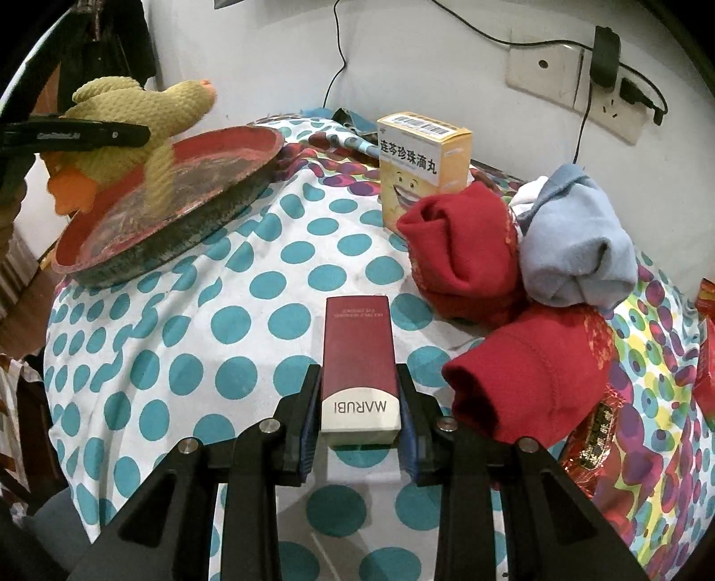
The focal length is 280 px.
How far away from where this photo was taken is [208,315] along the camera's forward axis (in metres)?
0.150

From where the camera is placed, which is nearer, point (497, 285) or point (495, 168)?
point (497, 285)

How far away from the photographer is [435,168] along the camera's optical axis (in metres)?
0.131

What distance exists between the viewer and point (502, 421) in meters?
0.078

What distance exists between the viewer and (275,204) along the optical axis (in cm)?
20.6

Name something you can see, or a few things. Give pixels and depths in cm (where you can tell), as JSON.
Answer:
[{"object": "duck", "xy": [130, 116]}, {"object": "wall socket", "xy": [576, 75]}, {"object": "polka-dot cloth", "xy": [201, 322], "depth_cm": 14.8}, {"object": "tray", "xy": [187, 178], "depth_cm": 30.1}, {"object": "yellow medicine box", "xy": [425, 165], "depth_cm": 13.5}, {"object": "dark red MARUBI box", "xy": [359, 357], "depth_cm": 10.6}]

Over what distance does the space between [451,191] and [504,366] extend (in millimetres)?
107

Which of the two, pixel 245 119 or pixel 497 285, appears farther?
pixel 245 119

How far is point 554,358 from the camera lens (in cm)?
8.4

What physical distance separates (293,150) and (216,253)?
0.646ft

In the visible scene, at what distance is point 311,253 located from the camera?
190 mm

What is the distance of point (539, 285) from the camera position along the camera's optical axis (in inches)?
3.97

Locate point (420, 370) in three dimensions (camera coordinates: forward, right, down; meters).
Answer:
(0.133, 0.032, 0.033)

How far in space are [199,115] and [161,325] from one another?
0.222m

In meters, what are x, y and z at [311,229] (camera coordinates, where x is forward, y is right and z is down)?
(0.208, -0.035, -0.058)

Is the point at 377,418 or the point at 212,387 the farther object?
the point at 212,387

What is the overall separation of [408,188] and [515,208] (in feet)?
0.277

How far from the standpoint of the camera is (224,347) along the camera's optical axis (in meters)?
0.142
